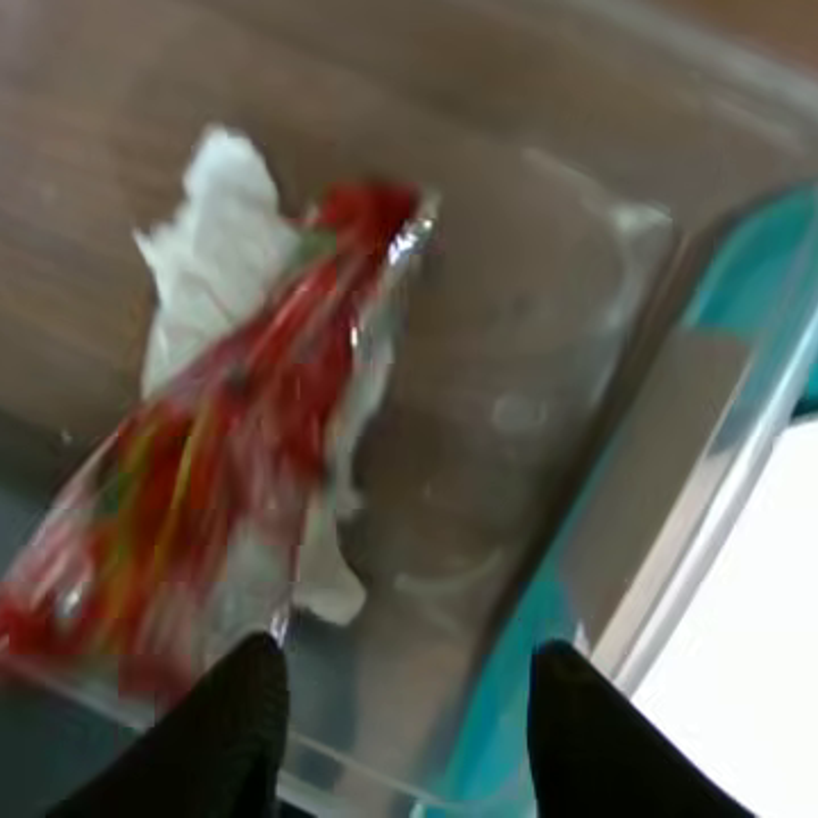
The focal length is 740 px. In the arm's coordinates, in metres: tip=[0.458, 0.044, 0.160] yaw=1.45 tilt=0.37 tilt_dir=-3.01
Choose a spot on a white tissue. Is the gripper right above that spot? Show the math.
White tissue: pixel (214, 251)
Spot straight below the gripper: (452, 461)
Gap right in the image ≈ -0.069 m
Gap up in the image ≈ 0.067 m
Image right, in the arm's axes = (cos(yaw), sin(yaw)) = (cos(1.45), sin(1.45)) = (0.121, 0.993)
Image up, in the arm's axes = (-sin(yaw), cos(yaw)) = (-0.993, 0.121)
Move = gap right × image right + gap up × image up = -0.069 × (0.121, 0.993) + 0.067 × (-0.993, 0.121) = (-0.075, -0.060) m
Target = tip + move = (0.458, 0.044) + (-0.075, -0.060) = (0.383, -0.016) m
Distance to move = √((-0.075)² + (-0.060)²) = 0.096 m
Lined up (within 0.02 m)? 0.096 ≥ 0.02, so no
